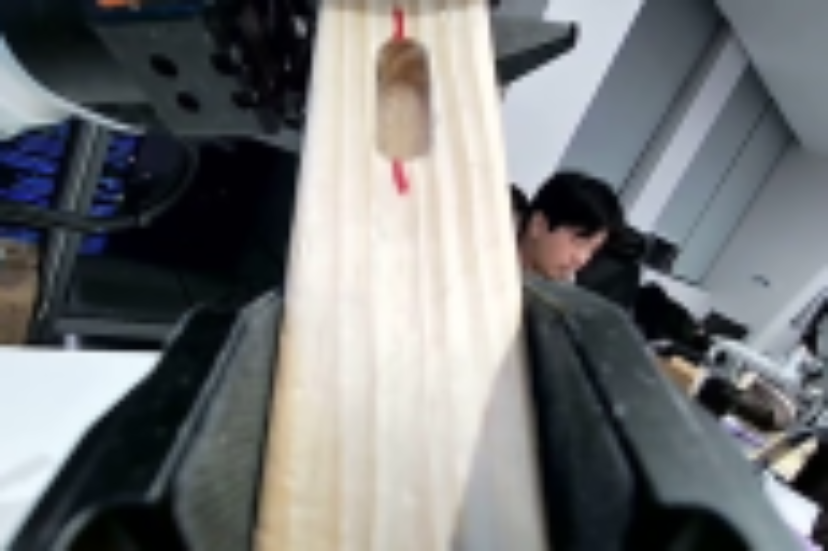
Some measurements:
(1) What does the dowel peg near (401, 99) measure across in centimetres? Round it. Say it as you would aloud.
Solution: One centimetre.
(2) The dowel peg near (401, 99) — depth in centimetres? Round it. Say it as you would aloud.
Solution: Ten centimetres.
